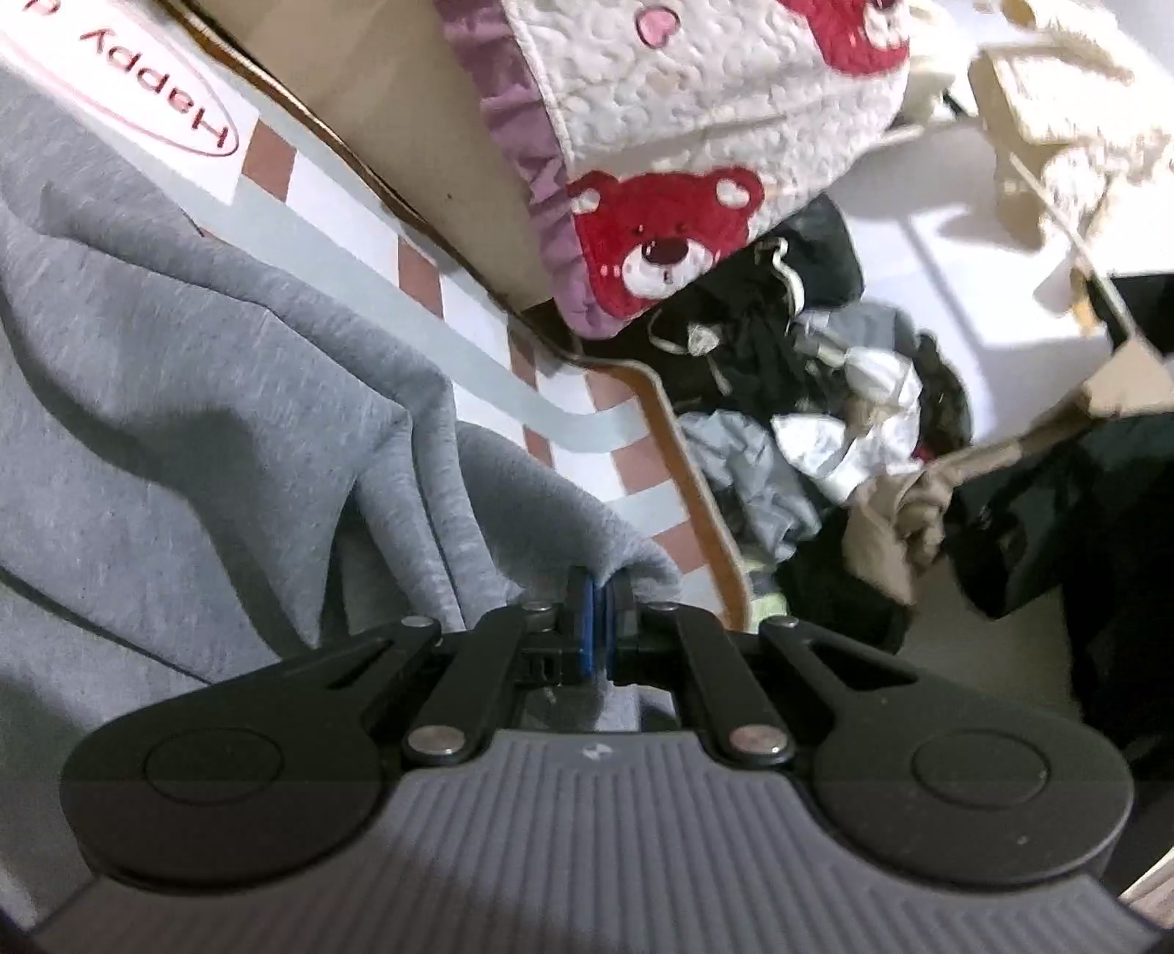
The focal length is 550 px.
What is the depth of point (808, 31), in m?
0.35
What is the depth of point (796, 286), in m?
0.68
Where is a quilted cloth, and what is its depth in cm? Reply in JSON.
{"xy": [670, 130], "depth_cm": 41.8}
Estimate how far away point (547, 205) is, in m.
0.47
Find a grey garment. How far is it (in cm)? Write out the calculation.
Pixel: (735, 452)
Edge pixels: (704, 414), (805, 539)
Size in pixels = sqrt((805 - 704)**2 + (539 - 414)**2) = 161 px
True size ~ 21.0 cm
Distance from the camera = focal length * true size / size in pixels = 550 * 21.0 / 161 = 71.7 cm
